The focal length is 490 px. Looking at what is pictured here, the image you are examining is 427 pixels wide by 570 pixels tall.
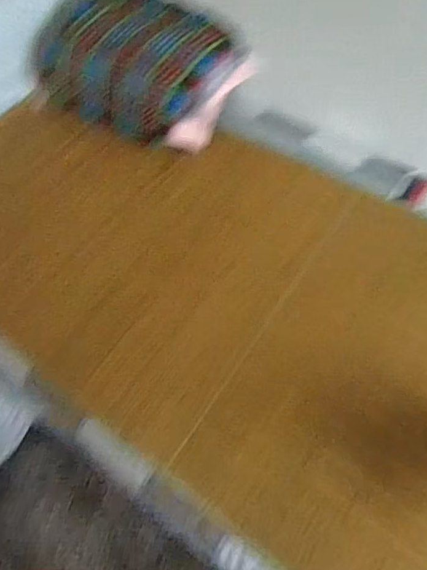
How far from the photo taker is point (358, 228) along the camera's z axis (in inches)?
44.50

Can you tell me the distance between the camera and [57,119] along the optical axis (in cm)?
133.9

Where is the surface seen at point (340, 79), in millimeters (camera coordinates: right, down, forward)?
(352, -575, 1285)

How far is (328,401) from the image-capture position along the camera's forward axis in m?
0.93

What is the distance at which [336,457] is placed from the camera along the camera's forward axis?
34.85 inches

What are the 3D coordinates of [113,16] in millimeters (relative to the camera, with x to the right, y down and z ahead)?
(-280, -753, 1257)

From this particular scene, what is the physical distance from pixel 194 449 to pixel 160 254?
1.431 feet

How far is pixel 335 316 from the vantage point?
1.04 m

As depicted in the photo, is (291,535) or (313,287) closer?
(291,535)

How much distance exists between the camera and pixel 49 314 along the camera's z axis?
1.07 metres

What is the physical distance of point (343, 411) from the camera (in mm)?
916

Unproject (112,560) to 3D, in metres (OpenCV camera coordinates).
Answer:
(-0.236, 0.618, 1.251)

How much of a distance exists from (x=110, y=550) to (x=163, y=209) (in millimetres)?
805

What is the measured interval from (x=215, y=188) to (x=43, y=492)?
2.824 ft

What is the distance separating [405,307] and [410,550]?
1.357ft

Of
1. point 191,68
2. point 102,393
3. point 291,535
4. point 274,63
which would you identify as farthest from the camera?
point 274,63

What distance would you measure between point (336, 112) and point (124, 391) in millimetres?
913

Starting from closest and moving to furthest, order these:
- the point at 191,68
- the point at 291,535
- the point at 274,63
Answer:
the point at 291,535 → the point at 191,68 → the point at 274,63

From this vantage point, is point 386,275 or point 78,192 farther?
point 78,192

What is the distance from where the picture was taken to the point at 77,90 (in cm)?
130.7

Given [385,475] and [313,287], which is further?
[313,287]

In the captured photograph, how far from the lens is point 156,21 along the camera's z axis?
121.9 cm

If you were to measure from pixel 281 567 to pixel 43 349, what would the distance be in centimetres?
57.4
